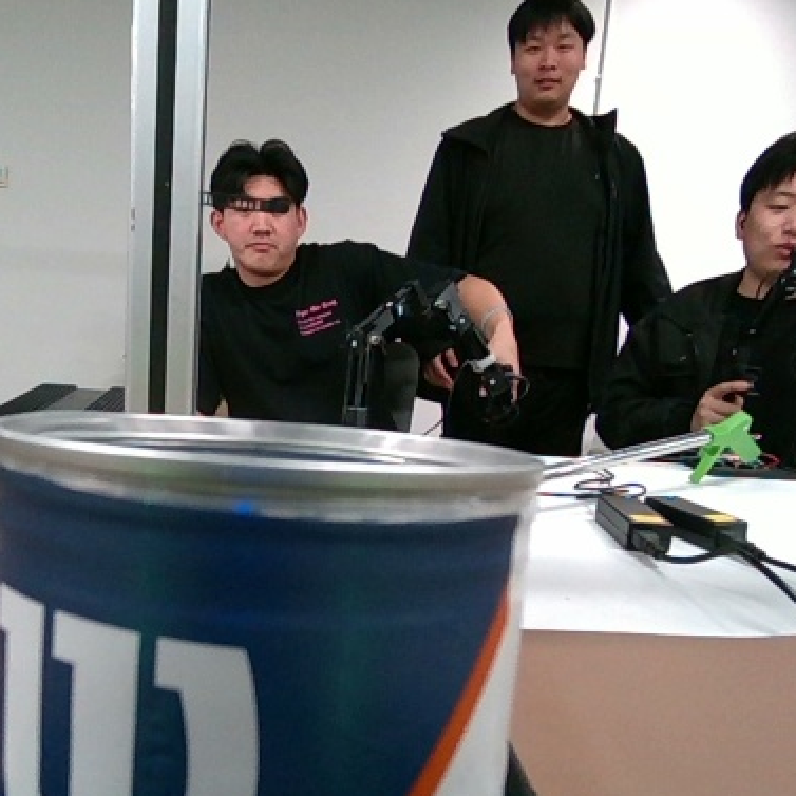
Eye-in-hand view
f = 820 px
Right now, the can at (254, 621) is 9.4 cm from the gripper tips.
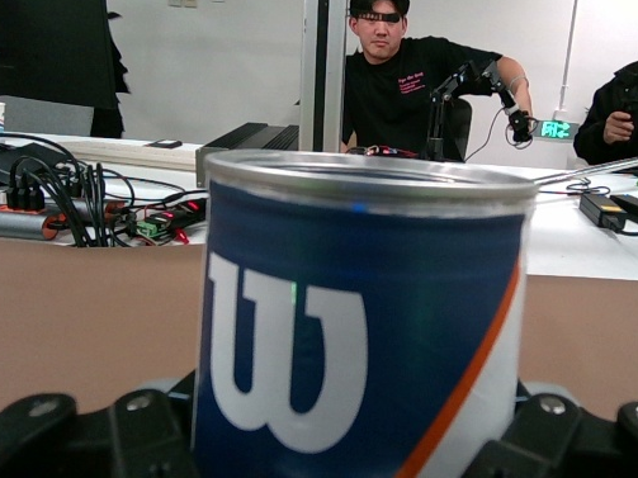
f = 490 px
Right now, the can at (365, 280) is 9.0 cm from the gripper tips.
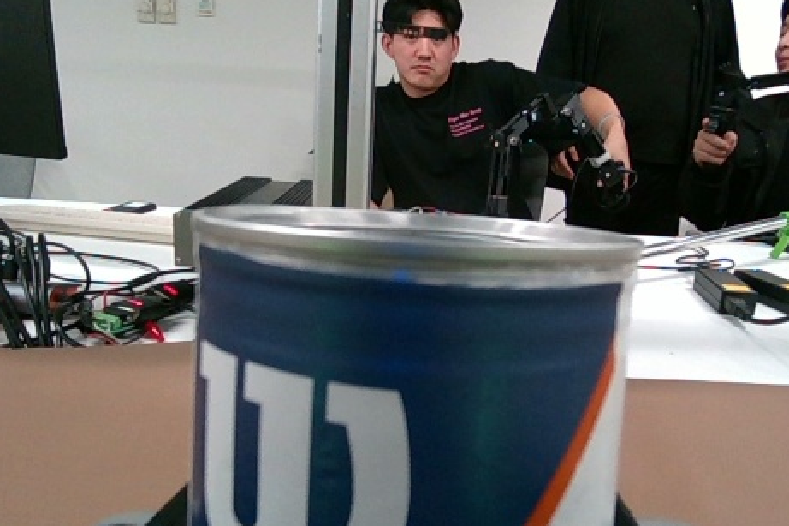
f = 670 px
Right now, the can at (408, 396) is 9.3 cm from the gripper tips.
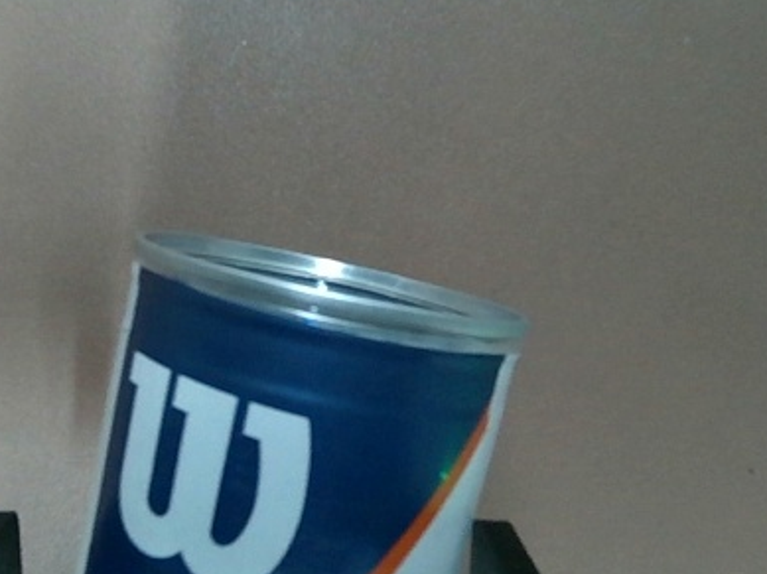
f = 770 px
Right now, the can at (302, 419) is 6.6 cm from the gripper tips.
